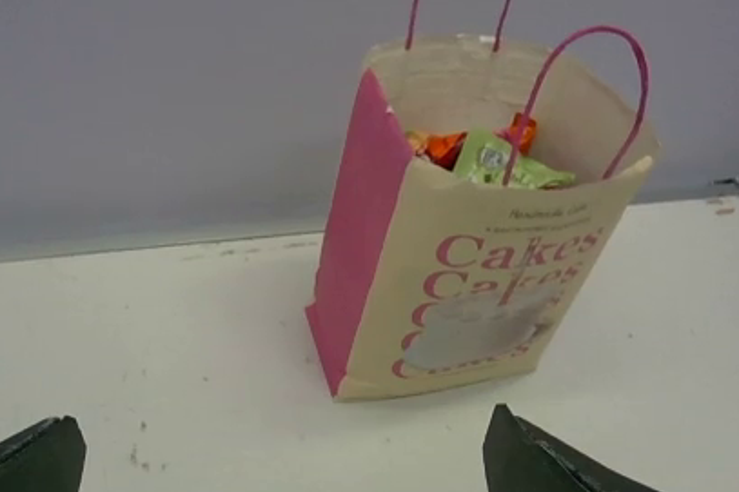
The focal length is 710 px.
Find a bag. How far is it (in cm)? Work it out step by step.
Position in the image: (451, 276)
Endpoints: (352, 114), (597, 253)
Size in pixels = √((597 − 352)² + (253 − 114)²) = 282 px
Real size ≈ 20.9 cm
Distance from the camera = focal length × real size ÷ size in pixels = 710 × 20.9 ÷ 282 = 52.6 cm
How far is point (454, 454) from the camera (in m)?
0.623
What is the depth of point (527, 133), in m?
0.592
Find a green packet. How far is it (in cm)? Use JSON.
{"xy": [482, 158], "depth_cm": 57.9}
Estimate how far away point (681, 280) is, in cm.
79.8
